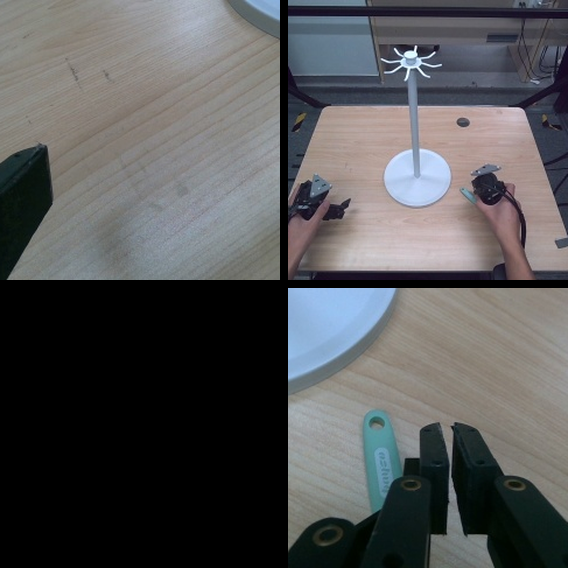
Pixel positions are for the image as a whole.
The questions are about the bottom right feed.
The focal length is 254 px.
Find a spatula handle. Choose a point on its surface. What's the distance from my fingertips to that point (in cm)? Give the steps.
Where the fingertips would meet: pixel (445, 447), depth ≈ 11.2 cm
Spatula handle: pixel (380, 457), depth ≈ 12.5 cm
Forward = object depth − fingertip depth = 12.5 − 11.2 = 1.3 cm
Right of the fingertips ≈ -3.1 cm
Down from the fingertips ≈ 0.6 cm
Straight-line distance = √(forward² + right² + down²) = √(1.3² + (-3.1)² + 0.6²) = 3.4 cm
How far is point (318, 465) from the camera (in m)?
0.126
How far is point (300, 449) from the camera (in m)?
0.127
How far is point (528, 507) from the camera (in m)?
0.062
